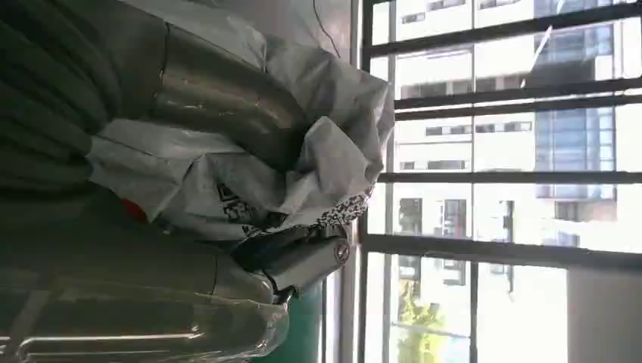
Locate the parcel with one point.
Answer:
(303, 151)

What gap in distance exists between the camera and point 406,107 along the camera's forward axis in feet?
7.444
